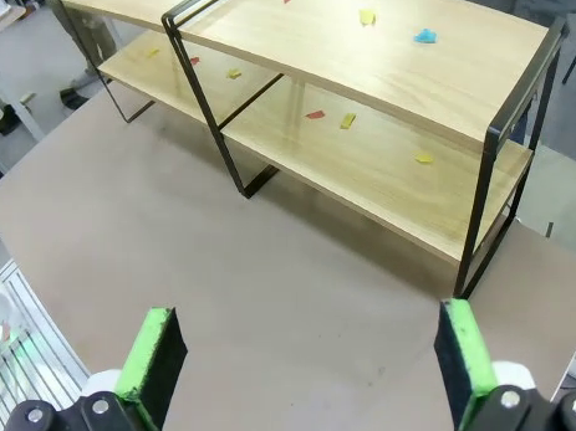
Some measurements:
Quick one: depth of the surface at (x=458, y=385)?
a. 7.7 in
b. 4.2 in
b
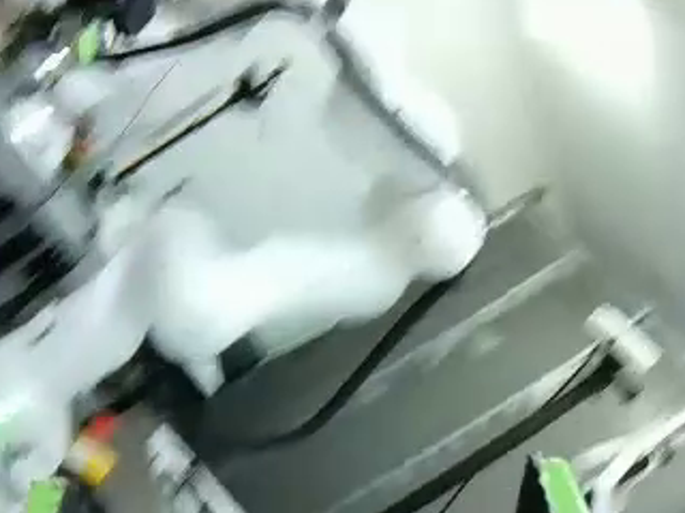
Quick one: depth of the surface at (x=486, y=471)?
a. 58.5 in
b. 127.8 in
b
